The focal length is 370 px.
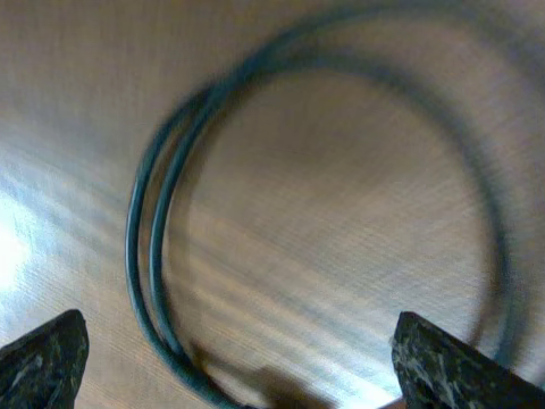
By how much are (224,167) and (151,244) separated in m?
0.047

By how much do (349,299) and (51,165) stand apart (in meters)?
0.144

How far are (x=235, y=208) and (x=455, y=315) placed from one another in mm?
96

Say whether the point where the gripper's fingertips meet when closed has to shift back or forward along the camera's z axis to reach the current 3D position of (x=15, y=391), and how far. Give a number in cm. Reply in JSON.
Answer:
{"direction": "back", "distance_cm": 2.9}

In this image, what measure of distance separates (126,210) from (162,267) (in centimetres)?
3.0

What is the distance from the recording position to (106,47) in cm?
15.5

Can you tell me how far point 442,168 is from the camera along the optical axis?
14.6cm

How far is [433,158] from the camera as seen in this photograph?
0.146 meters

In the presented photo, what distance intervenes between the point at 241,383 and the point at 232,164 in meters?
0.094

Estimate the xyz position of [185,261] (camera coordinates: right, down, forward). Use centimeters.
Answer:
(-3.8, 2.5, 15.7)

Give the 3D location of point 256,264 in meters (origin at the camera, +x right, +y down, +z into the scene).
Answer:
(-0.007, 0.025, 0.155)

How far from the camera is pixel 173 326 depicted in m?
0.160

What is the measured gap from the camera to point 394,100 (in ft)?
0.480

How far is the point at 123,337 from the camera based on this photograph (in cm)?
16.2

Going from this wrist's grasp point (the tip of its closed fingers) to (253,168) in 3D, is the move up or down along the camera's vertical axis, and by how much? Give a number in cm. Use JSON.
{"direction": "up", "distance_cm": 4.9}

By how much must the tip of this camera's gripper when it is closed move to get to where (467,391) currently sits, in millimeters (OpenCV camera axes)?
(45, 1, -22)

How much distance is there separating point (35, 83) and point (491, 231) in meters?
0.202

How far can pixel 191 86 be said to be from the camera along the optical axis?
153mm

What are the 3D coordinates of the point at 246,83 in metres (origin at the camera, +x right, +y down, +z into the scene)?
(-0.011, -0.050, 0.151)

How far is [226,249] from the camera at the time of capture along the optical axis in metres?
0.155

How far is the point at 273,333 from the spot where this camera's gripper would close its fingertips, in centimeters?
6.5

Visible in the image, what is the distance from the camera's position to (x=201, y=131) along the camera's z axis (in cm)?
15.4
